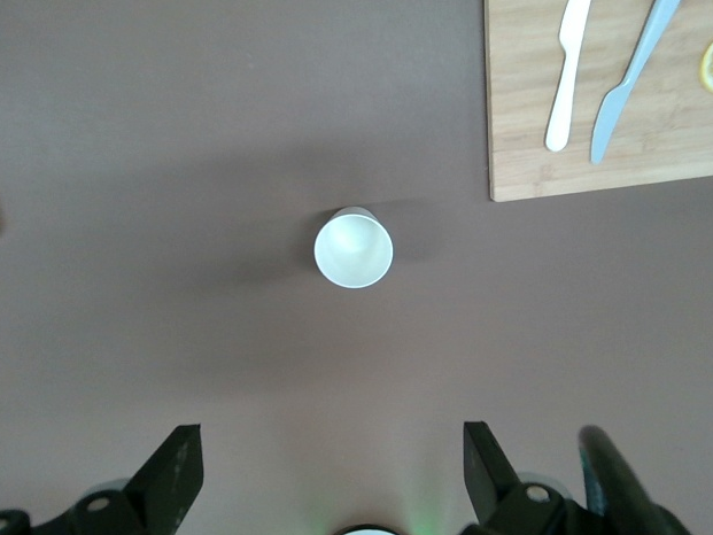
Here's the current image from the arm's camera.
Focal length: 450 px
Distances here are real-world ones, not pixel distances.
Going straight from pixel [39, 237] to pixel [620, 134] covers 657 millimetres.
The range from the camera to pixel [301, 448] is 617 millimetres.
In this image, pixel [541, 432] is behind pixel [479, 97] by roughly 146 millimetres.
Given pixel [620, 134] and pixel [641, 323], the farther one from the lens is pixel [641, 323].
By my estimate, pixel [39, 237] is 513 millimetres from the camera.
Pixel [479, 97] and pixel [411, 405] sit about 391 millimetres from each other.
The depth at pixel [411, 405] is 594 millimetres.
